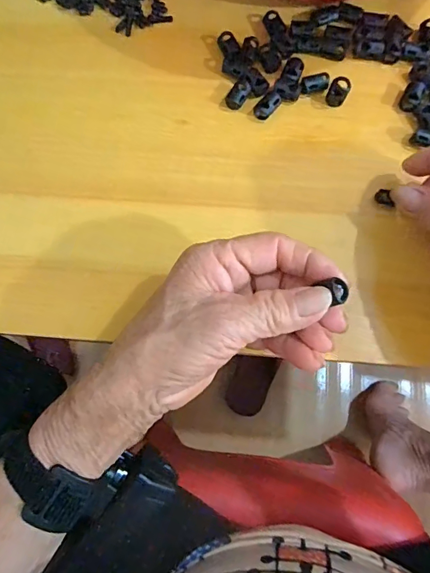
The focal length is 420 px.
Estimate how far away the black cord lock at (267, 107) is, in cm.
30.8
